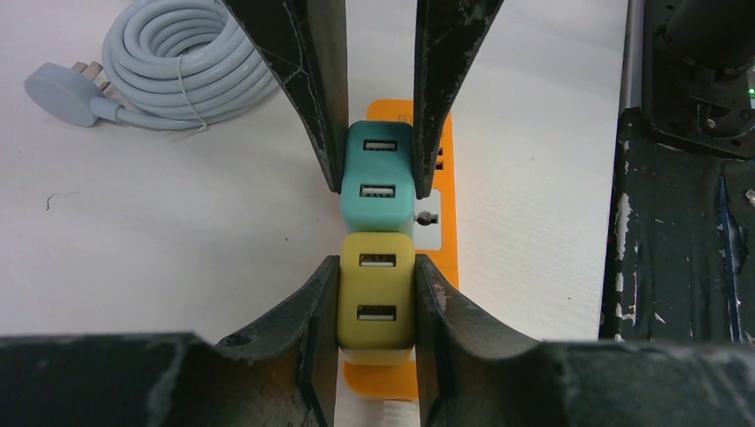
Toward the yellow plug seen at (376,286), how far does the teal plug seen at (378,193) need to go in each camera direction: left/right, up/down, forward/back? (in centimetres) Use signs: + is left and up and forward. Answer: +0.1, -3.0, -0.8
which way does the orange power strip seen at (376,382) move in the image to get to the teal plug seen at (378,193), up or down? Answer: up
